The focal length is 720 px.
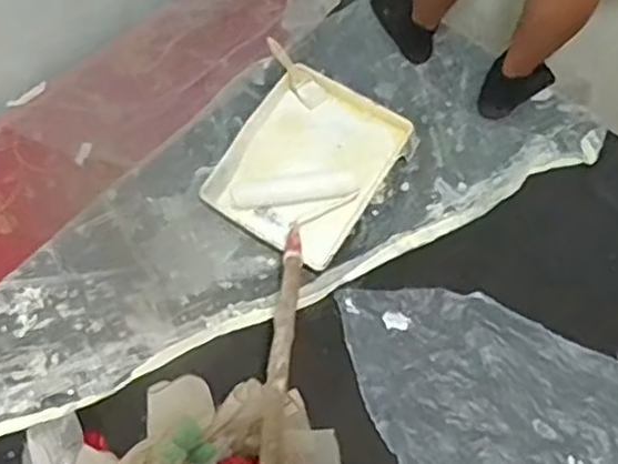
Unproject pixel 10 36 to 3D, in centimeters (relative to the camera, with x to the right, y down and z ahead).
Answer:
(-67.8, -44.5, 163.9)

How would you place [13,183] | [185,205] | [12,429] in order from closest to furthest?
[12,429], [185,205], [13,183]

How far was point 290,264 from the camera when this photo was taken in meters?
1.184

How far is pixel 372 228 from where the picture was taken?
141.2 centimetres

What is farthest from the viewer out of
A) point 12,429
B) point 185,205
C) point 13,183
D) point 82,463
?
point 13,183

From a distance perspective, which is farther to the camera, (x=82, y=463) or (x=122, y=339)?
(x=122, y=339)

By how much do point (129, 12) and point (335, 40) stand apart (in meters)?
0.559

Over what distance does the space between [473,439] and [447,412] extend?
59mm

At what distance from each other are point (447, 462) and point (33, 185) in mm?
1032

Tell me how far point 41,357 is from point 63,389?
0.070 meters

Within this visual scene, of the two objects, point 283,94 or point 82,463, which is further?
point 283,94

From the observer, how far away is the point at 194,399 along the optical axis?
3.489 ft

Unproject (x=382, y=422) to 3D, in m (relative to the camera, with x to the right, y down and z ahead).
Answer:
(0.126, 0.329, 1.253)

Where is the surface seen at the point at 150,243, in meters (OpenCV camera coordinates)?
(-0.302, 0.022, 1.374)

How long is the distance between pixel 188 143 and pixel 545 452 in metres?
0.880

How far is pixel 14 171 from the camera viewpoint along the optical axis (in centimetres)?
159.8

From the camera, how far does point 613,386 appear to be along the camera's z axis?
49.06 inches

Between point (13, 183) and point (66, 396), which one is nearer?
point (66, 396)

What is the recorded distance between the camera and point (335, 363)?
1.312 metres

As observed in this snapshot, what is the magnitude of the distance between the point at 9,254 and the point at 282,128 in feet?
2.049

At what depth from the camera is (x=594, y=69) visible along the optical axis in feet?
6.444

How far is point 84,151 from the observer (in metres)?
1.611

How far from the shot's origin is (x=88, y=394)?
1.285 meters
